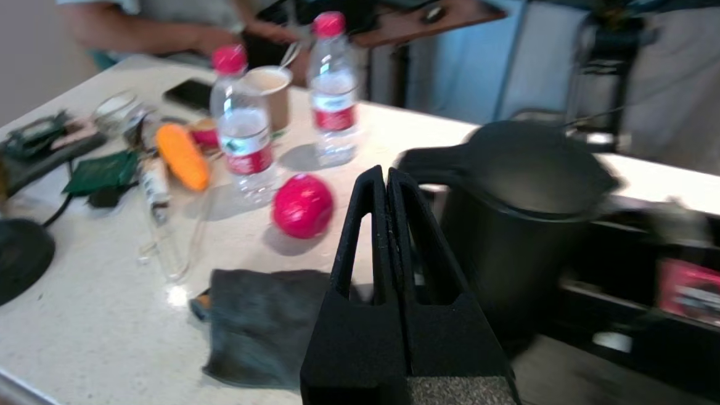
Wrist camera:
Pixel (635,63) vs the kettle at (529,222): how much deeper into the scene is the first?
about 99.4 cm
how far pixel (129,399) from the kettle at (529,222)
about 39.6 cm
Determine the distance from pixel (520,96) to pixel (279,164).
about 157.1 cm
